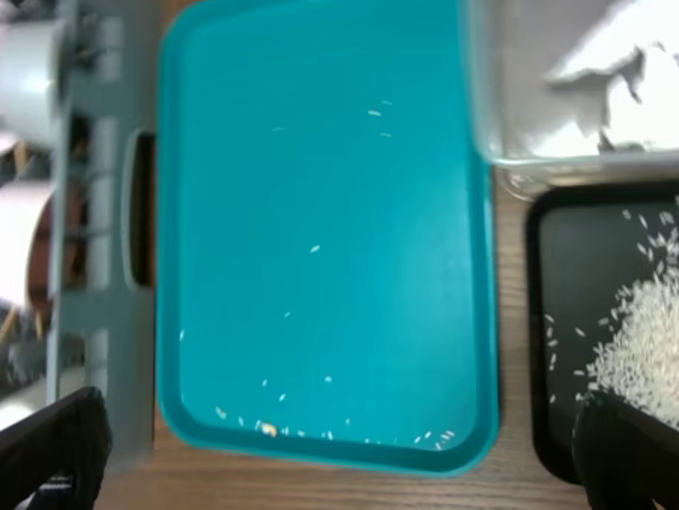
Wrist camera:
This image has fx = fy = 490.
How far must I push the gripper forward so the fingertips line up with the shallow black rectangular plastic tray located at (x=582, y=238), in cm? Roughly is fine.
Around 24 centimetres forward.
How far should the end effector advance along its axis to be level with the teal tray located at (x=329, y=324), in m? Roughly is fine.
Around 0.27 metres to go.
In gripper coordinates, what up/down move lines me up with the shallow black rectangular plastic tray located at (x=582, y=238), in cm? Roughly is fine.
In the end effector's frame, the vertical correction needed to align with the shallow black rectangular plastic tray located at (x=582, y=238) is 7 centimetres down.
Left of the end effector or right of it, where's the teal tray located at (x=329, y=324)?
Pretty sure it's left.
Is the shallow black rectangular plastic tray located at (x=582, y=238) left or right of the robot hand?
Right for the shallow black rectangular plastic tray located at (x=582, y=238).
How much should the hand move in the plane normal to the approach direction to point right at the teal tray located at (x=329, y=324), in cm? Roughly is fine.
In the gripper's frame, pointing the fingers straight at the teal tray located at (x=329, y=324) calls for a shift of 1 centimetre left and 16 centimetres down.
